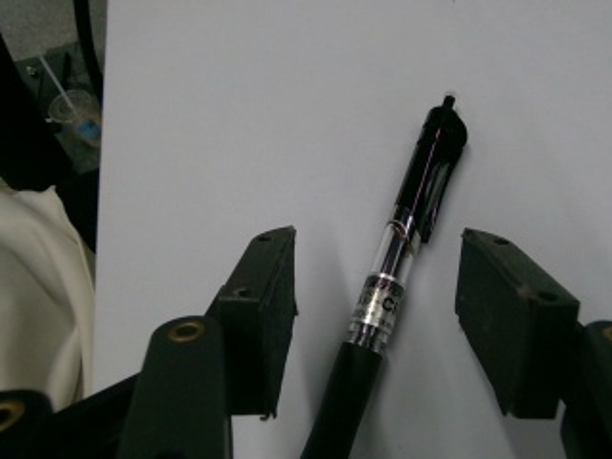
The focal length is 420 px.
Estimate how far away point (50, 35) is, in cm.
128.9
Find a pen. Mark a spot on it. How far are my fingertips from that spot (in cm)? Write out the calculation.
Where the fingertips would meet: at (368, 253), depth ≈ 11.2 cm
Pen: at (442, 140), depth ≈ 14.1 cm
Ahead = object depth - fingertip depth = 14.1 - 11.2 = 2.9 cm
Right of the fingertips ≈ 2.7 cm
Down from the fingertips ≈ -3.7 cm
Straight-line distance = √(ahead² + right² + down²) = √(2.9² + 2.7² + (-3.7)²) = 5.4 cm
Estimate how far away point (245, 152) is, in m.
0.159
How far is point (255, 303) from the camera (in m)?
0.068
